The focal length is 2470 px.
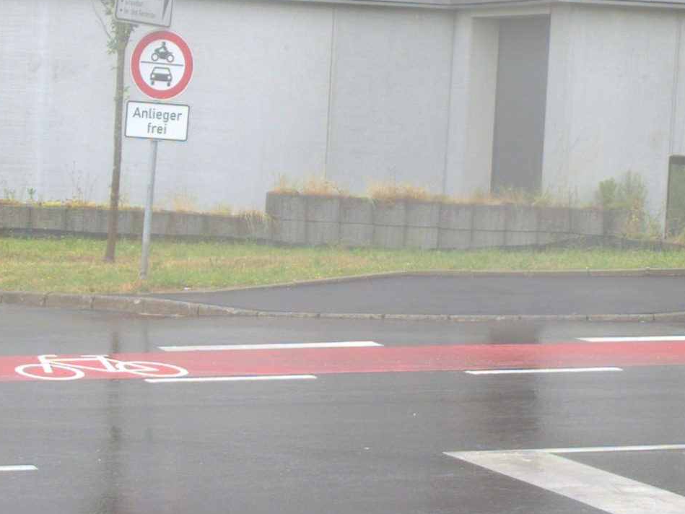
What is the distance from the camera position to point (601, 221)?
1145 inches

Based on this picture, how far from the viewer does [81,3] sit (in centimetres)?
3296

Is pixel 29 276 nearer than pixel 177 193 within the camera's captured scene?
Yes

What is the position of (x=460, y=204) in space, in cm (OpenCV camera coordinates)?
(136, -60, 2872)

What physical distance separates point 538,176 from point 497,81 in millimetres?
1600

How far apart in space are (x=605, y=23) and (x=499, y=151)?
180 inches

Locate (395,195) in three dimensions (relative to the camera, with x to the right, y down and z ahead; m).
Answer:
(0.61, -0.70, 28.55)

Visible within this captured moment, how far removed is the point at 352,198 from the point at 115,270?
20.6ft

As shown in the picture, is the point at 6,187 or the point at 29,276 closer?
the point at 29,276

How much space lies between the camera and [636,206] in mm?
29196

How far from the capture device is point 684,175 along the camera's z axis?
2968 cm

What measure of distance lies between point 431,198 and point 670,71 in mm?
3363

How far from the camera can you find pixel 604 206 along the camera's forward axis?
29290mm

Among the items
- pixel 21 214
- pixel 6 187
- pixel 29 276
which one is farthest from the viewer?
pixel 6 187

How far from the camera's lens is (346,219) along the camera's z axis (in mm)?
28435

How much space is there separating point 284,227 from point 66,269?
6137 mm

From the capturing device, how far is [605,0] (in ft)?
95.4

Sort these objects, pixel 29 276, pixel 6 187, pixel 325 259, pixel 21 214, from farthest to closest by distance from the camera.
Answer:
pixel 6 187, pixel 21 214, pixel 325 259, pixel 29 276

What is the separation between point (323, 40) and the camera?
1326 inches

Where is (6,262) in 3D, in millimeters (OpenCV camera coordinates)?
(-3275, 50, 24018)

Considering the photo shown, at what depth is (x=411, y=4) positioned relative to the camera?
3387 cm

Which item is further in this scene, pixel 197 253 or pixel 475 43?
pixel 475 43

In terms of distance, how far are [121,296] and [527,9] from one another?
12911 millimetres
